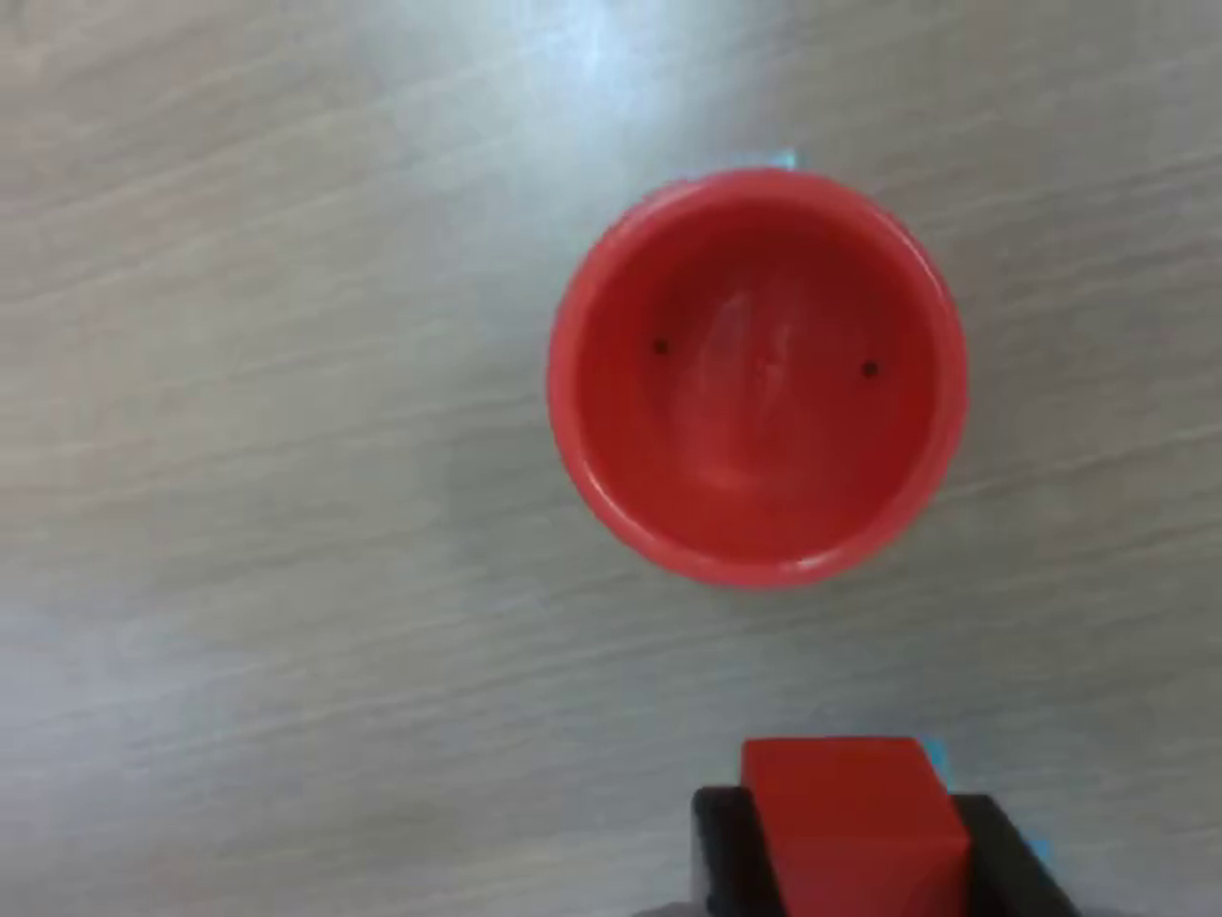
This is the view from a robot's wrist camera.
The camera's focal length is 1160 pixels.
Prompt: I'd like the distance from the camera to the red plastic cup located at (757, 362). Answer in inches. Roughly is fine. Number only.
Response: 13

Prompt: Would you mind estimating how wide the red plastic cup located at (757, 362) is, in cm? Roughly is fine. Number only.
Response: 9

